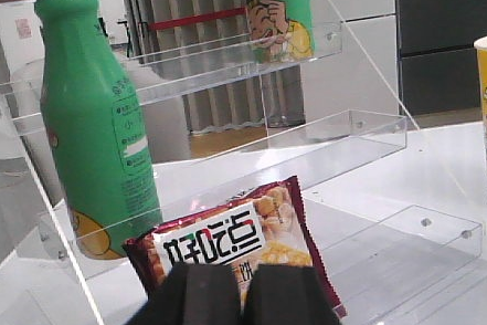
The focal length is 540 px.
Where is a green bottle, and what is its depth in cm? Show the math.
Pixel: (91, 109)
Edge pixels: (42, 115), (135, 91)
Size in the image = sqrt((135 - 42)^2 + (115 - 91)^2) = 96 px
Actual size: about 6.4 cm
Distance = focal length * actual size / size in the image = 540 * 6.4 / 96 = 36.0 cm
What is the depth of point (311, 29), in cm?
54.5
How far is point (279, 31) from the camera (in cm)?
52.9
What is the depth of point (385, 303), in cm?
46.2
